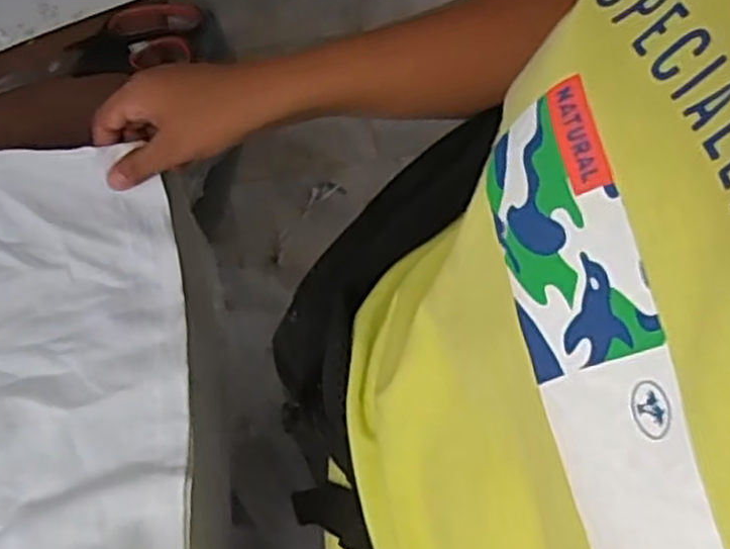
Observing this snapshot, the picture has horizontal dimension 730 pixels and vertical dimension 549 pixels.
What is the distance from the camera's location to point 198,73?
1.450 ft

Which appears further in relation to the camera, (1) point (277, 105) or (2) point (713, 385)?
(1) point (277, 105)

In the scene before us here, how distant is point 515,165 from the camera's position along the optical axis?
231mm

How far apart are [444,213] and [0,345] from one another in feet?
0.884

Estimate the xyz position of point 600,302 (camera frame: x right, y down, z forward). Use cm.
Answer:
(6.0, 0.7, 20.7)

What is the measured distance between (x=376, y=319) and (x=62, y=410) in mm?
193

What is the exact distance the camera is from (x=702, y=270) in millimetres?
188

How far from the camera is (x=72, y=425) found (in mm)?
427

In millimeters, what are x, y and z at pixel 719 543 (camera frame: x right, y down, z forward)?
(74, 56, 175)

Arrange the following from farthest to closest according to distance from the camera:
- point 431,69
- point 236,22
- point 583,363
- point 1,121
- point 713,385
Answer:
point 236,22 > point 1,121 > point 431,69 > point 583,363 > point 713,385

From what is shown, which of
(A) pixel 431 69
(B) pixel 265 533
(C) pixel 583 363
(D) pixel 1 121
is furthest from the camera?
(B) pixel 265 533

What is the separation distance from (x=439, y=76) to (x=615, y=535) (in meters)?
0.296

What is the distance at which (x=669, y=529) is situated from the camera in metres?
0.183

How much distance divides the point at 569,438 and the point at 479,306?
58 millimetres

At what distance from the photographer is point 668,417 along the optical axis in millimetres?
189

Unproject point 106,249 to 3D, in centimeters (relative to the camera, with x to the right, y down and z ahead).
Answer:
(-16.1, -1.6, 46.9)

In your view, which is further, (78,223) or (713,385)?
(78,223)

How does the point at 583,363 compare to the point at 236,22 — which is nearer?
the point at 583,363

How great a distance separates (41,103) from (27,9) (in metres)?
0.076

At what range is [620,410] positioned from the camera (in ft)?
0.649

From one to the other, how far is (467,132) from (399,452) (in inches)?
7.60

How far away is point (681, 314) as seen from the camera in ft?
0.623

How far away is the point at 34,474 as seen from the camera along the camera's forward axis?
1.376 ft
